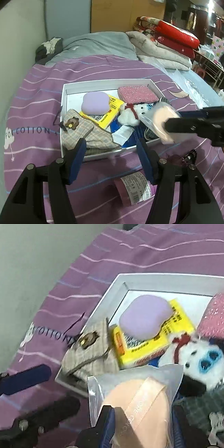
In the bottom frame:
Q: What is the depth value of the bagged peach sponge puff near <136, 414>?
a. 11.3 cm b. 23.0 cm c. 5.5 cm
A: a
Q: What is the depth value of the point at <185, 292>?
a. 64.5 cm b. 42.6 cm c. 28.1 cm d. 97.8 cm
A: c
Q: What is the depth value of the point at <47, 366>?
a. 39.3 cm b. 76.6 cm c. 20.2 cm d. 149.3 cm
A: c
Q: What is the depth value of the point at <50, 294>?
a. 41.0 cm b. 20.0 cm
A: a
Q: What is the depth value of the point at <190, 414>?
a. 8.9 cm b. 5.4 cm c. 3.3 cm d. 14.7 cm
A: d
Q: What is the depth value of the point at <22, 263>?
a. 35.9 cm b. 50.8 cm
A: b
